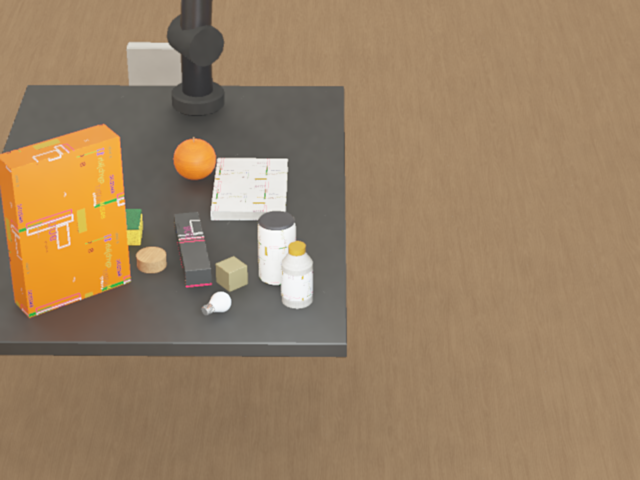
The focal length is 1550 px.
distance camera the box at <65, 219>
Give it in cm. A rough figure will do. Don't use digits. two hundred sixty-three centimetres
distance camera the bulb at <217, 304>
Give it in cm. A rough figure will do. Don't use digits. two hundred sixty-eight centimetres
distance camera the point at <130, 178>
Give it in cm. A rough figure will do. Don't use digits. three hundred nine centimetres
distance camera the cylinder at <151, 260>
Give it in cm. A rough figure will do. Don't use digits. two hundred eighty centimetres
distance camera the can at <274, 243>
Give it in cm. A rough figure will do. Don't use digits. two hundred seventy-two centimetres
distance camera the point at <111, 238>
Give it in cm. A rough figure will do. Don't use digits. two hundred seventy-one centimetres
Which sits closer to the camera, the point at <227, 261> or the point at <153, 473>, in this frame? the point at <227, 261>
